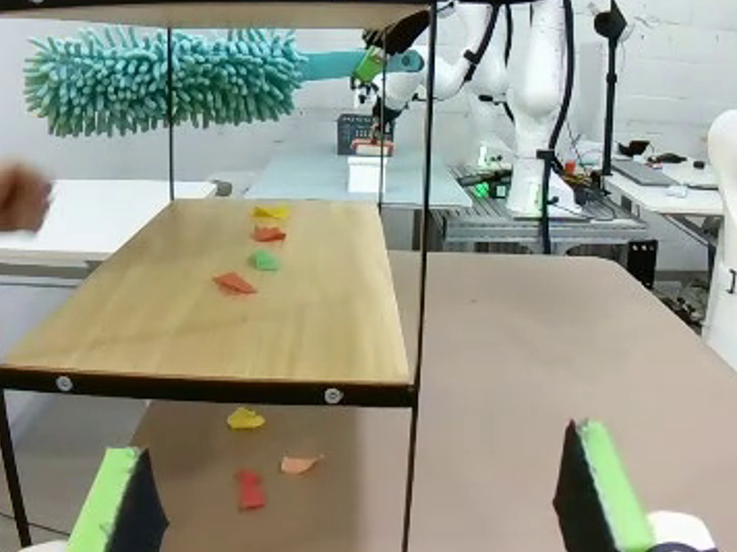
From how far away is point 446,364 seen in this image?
74.5cm

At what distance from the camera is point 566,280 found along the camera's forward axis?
3.370 feet

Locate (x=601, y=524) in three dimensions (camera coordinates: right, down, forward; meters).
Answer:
(0.039, 0.041, 0.116)

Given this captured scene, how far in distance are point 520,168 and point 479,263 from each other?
1.08m

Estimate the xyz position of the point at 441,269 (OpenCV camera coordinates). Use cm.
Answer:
(10.6, -0.9, 106.4)

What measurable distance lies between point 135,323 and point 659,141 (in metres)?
3.71

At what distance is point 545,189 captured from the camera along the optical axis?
2.02 m

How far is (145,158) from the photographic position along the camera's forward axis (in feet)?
10.78

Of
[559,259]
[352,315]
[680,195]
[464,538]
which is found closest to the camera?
[352,315]

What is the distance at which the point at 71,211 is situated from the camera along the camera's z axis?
1344mm

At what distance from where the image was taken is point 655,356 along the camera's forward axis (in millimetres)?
777

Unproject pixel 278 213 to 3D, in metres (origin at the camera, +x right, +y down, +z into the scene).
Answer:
(-0.078, -0.054, 0.644)

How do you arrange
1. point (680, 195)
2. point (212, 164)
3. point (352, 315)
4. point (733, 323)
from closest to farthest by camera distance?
point (352, 315) → point (733, 323) → point (680, 195) → point (212, 164)

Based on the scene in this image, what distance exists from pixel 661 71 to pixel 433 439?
3496 millimetres

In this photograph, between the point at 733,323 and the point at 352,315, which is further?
the point at 733,323

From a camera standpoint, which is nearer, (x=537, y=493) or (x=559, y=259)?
(x=537, y=493)

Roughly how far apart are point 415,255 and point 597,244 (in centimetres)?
115.0

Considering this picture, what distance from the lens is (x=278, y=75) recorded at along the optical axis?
0.69m

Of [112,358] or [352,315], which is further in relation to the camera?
[352,315]

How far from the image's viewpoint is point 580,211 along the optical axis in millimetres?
2163

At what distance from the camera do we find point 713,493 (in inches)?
20.50

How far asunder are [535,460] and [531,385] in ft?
0.47

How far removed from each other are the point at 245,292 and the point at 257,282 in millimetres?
20
